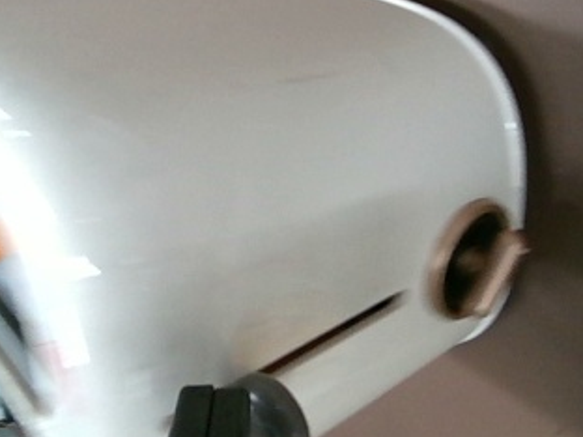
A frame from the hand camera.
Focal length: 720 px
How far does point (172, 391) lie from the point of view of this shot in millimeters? 166mm.
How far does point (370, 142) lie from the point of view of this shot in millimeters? 191mm.
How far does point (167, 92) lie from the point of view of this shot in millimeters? 179mm.
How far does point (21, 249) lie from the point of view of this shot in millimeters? 171mm.
